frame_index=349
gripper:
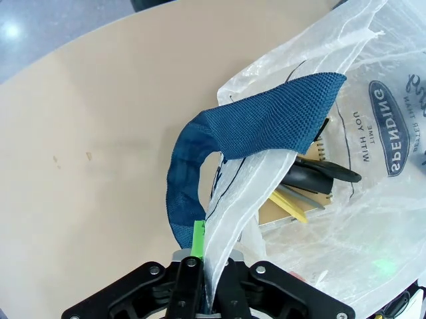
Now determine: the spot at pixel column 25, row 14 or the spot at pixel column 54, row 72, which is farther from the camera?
The spot at pixel column 25, row 14
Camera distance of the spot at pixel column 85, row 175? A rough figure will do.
Around 35 cm
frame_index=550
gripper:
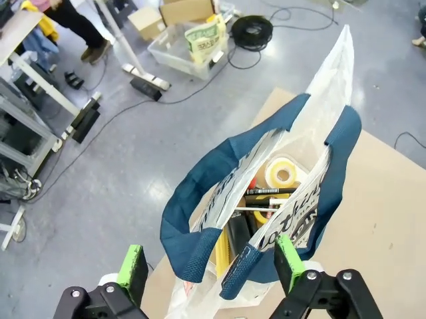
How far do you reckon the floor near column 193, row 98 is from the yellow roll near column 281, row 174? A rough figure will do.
Around 117 cm
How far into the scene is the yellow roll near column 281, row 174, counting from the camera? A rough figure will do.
Around 40 cm
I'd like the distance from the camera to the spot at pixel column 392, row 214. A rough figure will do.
Around 34 cm
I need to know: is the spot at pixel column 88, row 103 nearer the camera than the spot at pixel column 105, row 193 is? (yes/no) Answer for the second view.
No
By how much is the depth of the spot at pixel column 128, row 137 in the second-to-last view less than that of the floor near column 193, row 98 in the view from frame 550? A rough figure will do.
111 cm
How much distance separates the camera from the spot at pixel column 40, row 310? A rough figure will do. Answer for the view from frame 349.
Around 32 cm
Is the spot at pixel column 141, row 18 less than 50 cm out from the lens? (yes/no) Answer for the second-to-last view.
Yes
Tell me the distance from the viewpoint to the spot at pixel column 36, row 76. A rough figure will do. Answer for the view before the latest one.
Around 33 cm
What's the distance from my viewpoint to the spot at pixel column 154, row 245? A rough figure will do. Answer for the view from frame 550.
Around 122 cm
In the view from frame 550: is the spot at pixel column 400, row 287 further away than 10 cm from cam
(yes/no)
Yes
